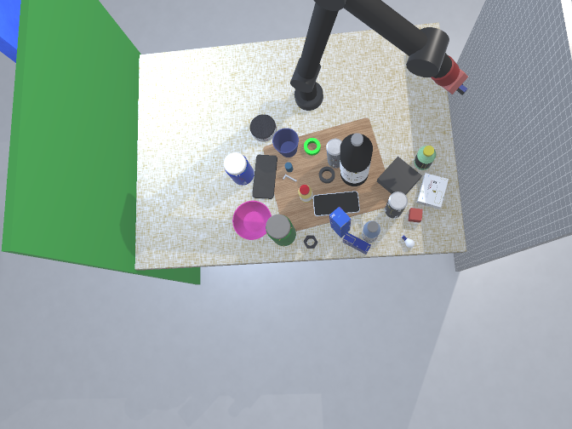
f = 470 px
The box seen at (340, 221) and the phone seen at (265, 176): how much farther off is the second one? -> 0.8 feet
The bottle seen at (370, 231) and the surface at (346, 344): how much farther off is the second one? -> 2.6 feet
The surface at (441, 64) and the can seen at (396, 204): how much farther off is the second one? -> 1.0 feet
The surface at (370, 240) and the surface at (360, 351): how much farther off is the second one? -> 2.2 feet
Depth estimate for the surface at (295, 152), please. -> 5.0 feet
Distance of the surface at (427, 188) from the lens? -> 4.7 feet
